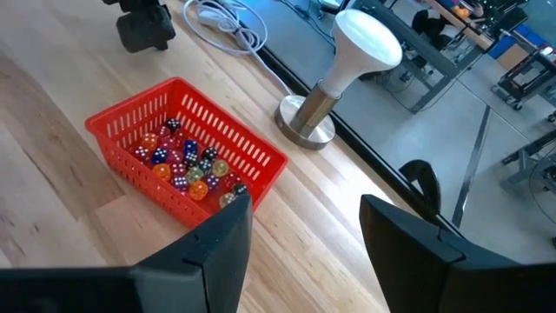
Q1. Scanning the picture right to left like Arabic text, which would you reach first, the orange die seen at x=200, y=188 or the lamp seen at x=367, y=44?
A1. The lamp

Q2. Is it wrong to say that the lamp seen at x=367, y=44 sits left of the orange die seen at x=200, y=188 from the camera's point of view?
A2. Yes

Q3. If I poke the red basket seen at x=172, y=100 on its left side, will it slide toward the centre of the photo?
A3. Yes

